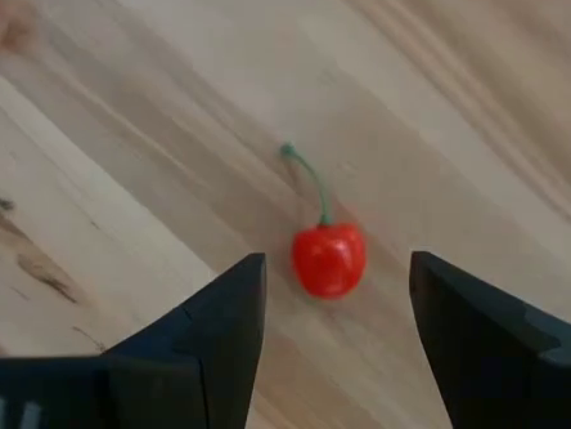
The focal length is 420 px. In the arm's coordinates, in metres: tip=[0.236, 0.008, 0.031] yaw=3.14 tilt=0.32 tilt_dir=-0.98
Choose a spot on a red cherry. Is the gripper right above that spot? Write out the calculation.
Red cherry: at (327, 260)
Where the gripper would land: (350, 250)
Error right in the image ≈ -0.007 m
Error up in the image ≈ -0.003 m
Image right, in the arm's axes = (cos(yaw), sin(yaw)) = (cos(3.14), sin(3.14)) = (-1.000, 0.002)
Image up, in the arm's axes = (-sin(yaw), cos(yaw)) = (-0.002, -1.000)
Move = error right * image right + error up * image up = -0.007 * (-1.000, 0.002) + (-0.003) * (-0.002, -1.000) = (0.007, 0.003) m
Target = tip + move = (0.236, 0.008) + (0.007, 0.003) = (0.243, 0.011) m
Length of the move = sqrt(0.007^2 + 0.003^2) = 0.008 m
Lined up (within 0.02 m)? 0.008 < 0.02, so yes
